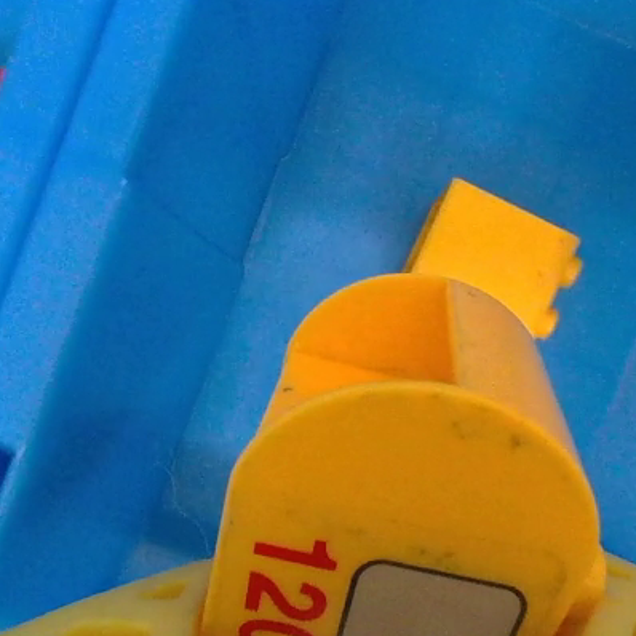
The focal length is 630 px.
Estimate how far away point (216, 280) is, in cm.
16.3
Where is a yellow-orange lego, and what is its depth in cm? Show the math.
Location: (483, 242)
Edge pixels: (426, 221), (558, 287)
Size in the image = √((558 - 426)² + (287 - 221)²) = 148 px
Real size ≈ 4.0 cm
Distance = focal length × real size / size in the image = 630 × 4.0 / 148 = 17.0 cm
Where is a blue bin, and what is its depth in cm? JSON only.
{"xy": [82, 429], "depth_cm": 10.5}
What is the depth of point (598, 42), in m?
0.199
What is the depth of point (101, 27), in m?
0.085
